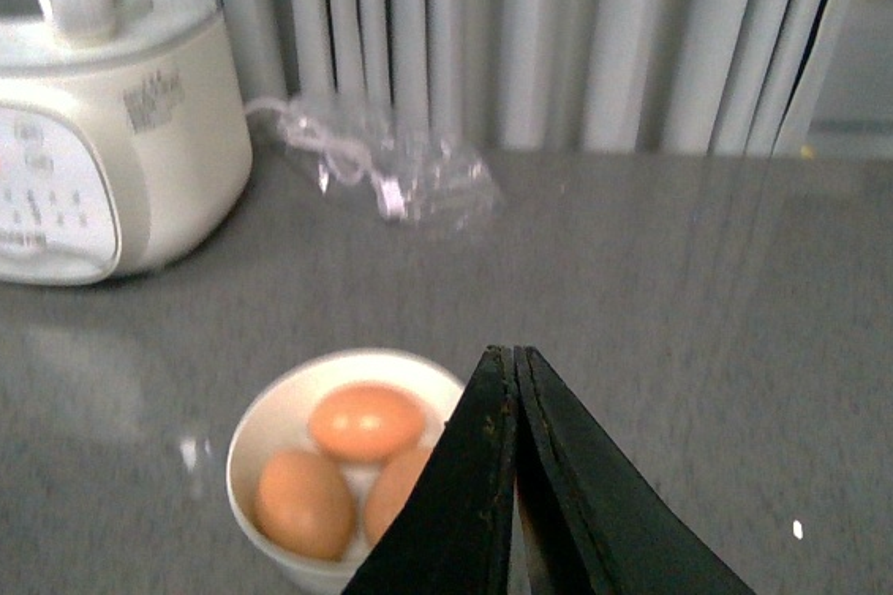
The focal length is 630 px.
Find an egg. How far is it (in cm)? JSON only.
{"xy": [305, 508], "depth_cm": 26.8}
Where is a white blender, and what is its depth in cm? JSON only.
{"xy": [94, 147], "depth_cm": 38.0}
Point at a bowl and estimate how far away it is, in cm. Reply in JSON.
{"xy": [274, 424], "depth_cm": 31.0}
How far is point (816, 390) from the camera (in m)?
0.379
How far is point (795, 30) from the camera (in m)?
0.587
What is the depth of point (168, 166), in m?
0.425
